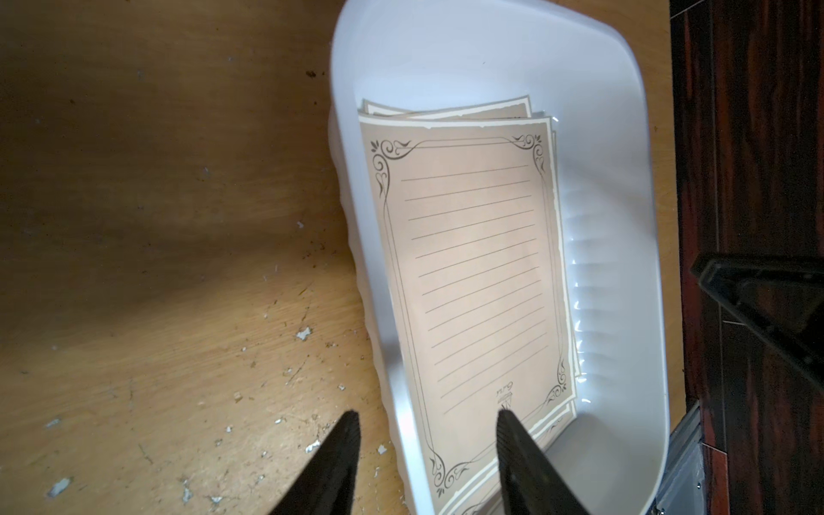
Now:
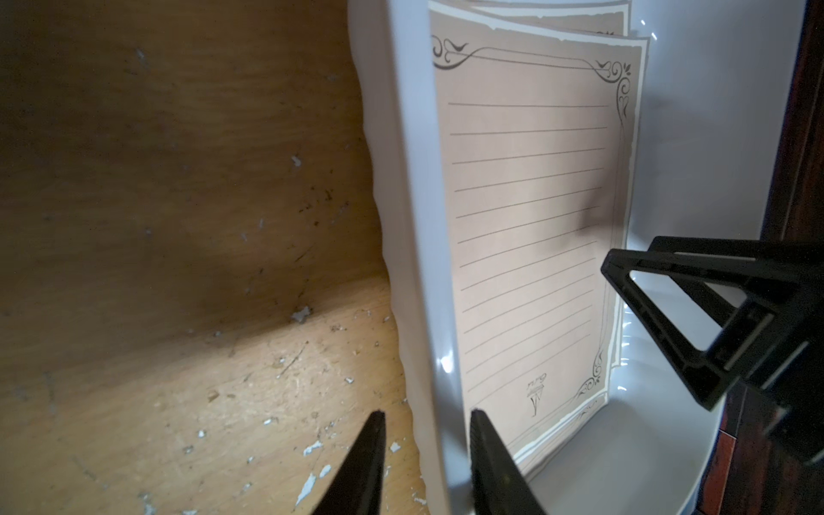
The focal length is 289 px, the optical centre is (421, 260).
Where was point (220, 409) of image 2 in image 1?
[243, 409]
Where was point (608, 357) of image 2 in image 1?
[570, 366]
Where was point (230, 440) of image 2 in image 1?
[249, 436]
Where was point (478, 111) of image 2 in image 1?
[427, 181]
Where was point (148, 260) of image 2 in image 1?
[201, 296]
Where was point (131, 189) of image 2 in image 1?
[194, 250]
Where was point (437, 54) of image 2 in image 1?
[389, 151]
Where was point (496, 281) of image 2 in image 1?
[455, 304]
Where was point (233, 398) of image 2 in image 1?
[253, 400]
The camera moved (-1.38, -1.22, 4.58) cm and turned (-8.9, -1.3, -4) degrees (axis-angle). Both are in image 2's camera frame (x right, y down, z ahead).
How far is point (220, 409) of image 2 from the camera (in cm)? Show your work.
In image 1: (243, 409)
Lens distortion: small, but non-square pixels can throw off triangulation
Depth ~ 10.8 cm
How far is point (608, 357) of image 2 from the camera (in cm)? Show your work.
In image 1: (570, 366)
Lens distortion: small
With the camera's turn undone = (570, 366) rotated by (8.9, 1.3, 4) degrees = (565, 328)
Disparity in x = 565 - 608 = -43 px
Pixels from centre = 565 - 421 = 144 px
Depth = (focal length * move right - pixels from centre * move ahead) / disparity = (289 * (-1.38) - 144 * 4.58) / (-43) = (-398.82 - 659.52) / (-43) = -1058.34 / (-43) = 24.6 cm
